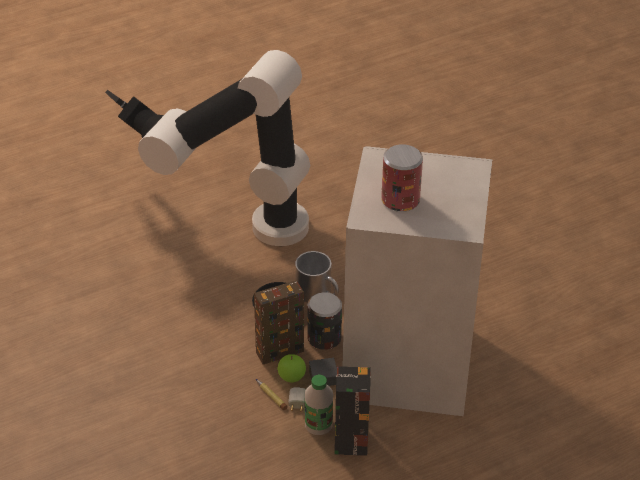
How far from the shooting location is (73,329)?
314.3 cm

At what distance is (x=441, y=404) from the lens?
295.4cm

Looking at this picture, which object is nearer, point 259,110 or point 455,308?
point 455,308

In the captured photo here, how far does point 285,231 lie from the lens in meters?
3.33

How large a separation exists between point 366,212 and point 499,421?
57.6cm

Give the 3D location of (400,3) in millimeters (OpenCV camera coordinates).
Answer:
(232, -680, 4104)

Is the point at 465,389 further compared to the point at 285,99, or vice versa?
the point at 285,99

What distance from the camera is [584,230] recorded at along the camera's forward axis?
339.4 centimetres

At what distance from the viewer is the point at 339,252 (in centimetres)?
333.2

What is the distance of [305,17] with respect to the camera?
4.05 meters

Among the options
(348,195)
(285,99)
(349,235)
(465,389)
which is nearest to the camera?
(349,235)

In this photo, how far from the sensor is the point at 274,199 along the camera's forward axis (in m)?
3.26

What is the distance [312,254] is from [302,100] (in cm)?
68.0

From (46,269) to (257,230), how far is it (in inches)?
19.48

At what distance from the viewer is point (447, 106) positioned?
12.294 feet

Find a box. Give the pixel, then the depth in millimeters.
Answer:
[279, 321], 3002 millimeters

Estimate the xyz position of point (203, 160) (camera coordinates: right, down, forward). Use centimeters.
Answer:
(-29.2, -19.9, 357.6)

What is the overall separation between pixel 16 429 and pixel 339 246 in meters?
0.87
